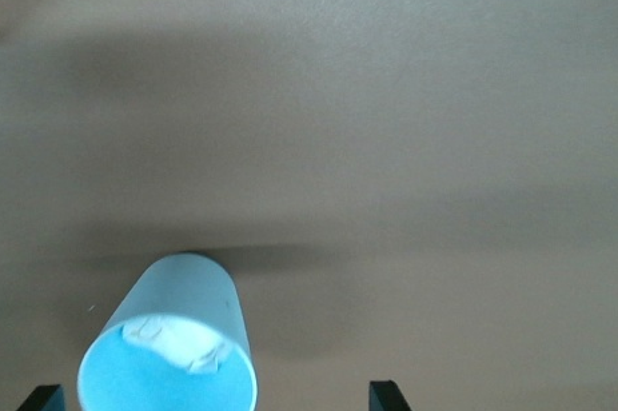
Operator: For this image, determine the depth of the blue cup @ (171,379).
Robot: 0.278 m
Operator: How far do the fingertips need to slide left or right to match up with the blue cup @ (171,379)?
Robot: left by 0.032 m
